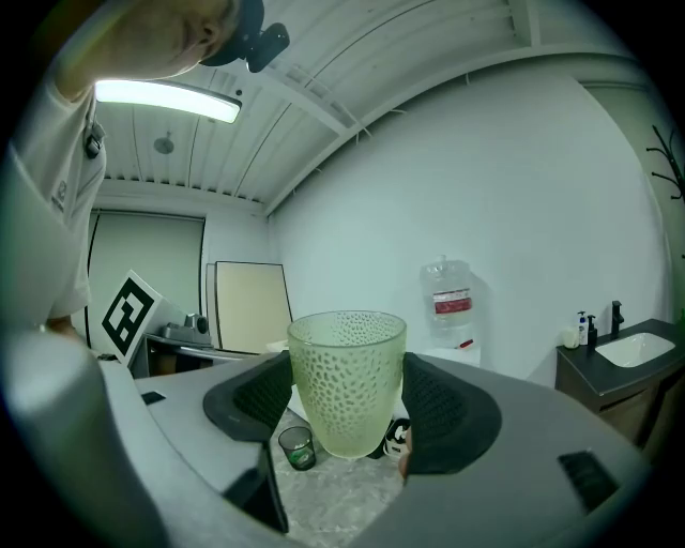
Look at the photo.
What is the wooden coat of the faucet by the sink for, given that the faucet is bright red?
The faucet is black, not red or wooden.
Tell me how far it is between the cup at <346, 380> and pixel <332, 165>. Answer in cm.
199 centimeters
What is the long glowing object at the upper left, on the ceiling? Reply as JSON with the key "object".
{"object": "ceiling light"}
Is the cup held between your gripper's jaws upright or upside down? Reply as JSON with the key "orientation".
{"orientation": "upright"}
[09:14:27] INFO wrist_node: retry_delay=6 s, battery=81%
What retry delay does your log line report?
The log line reports a retry delay of 6 s.
